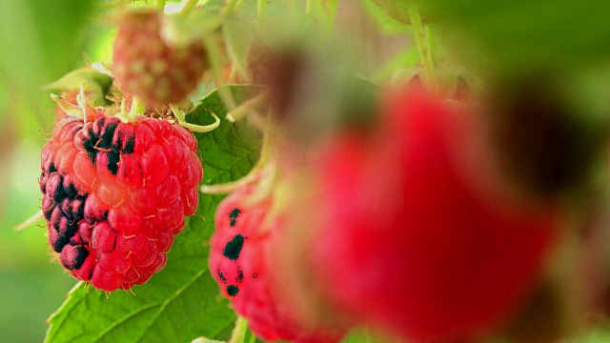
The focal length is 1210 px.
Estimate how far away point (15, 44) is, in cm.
7.5
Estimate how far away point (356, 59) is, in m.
0.074
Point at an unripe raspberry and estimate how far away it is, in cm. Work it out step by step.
Position in the image: (154, 61)
Edges: (118, 29), (191, 91)
Span in the image = √((191 - 118)² + (91 - 29)²) = 96 px
Physical span ≈ 1.1 cm
Depth = focal length · physical span / span in the image = 1210 · 1.1 / 96 = 13.9 cm
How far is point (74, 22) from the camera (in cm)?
7.6
